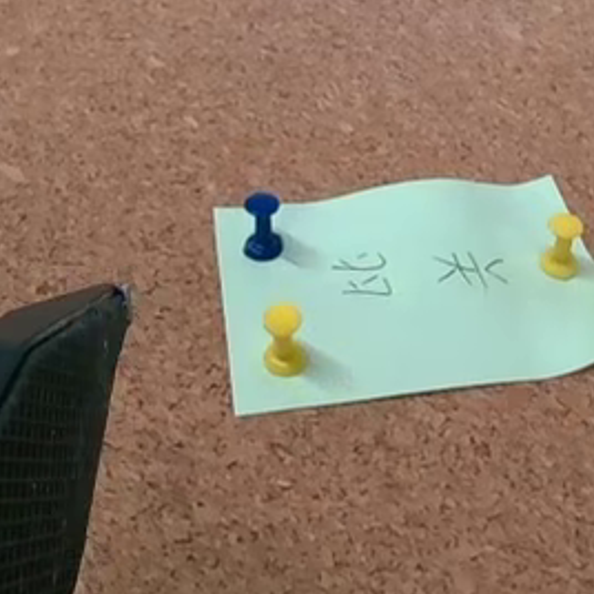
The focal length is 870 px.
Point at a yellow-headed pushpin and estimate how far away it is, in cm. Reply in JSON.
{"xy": [564, 224], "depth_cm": 16.9}
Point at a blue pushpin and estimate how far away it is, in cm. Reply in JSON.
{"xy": [264, 247], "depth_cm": 17.2}
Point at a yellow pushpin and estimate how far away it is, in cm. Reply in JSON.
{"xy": [284, 357], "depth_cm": 15.3}
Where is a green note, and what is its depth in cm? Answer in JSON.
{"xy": [422, 291], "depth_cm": 16.7}
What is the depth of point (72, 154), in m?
0.19
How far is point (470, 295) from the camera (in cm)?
16.7
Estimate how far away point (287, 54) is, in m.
0.22
